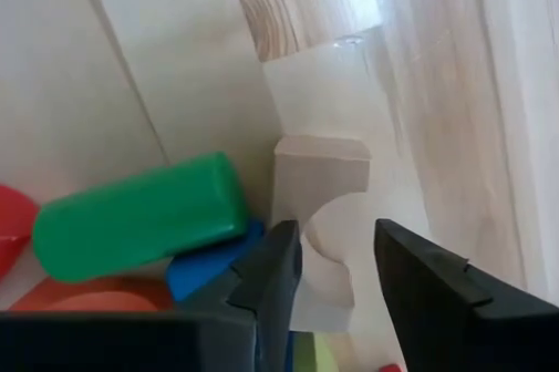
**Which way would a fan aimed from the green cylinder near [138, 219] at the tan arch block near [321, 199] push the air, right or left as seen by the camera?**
Right

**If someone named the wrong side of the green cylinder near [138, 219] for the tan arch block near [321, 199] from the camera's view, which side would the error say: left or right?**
Left

